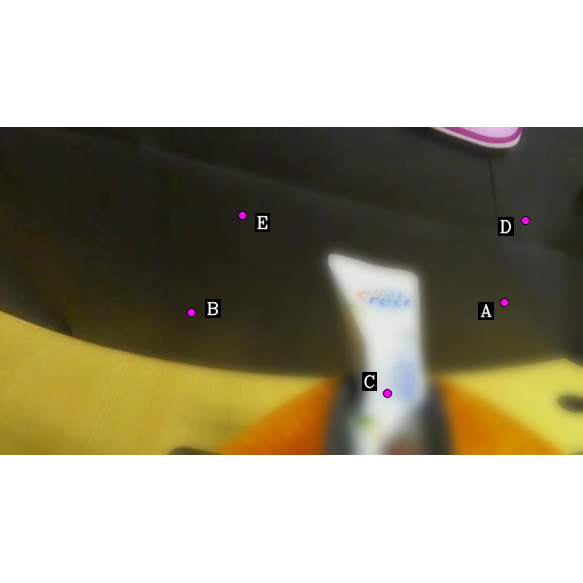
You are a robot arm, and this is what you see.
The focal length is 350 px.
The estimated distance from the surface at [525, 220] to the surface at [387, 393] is 28.2 centimeters.
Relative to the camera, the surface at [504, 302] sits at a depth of 33.7 centimeters.
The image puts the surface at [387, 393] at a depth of 12.4 centimeters.
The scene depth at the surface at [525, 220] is 28.3 centimeters.
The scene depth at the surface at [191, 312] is 31.5 centimeters.
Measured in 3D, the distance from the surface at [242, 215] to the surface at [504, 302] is 29.8 centimeters.
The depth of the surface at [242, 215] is 26.7 centimeters.
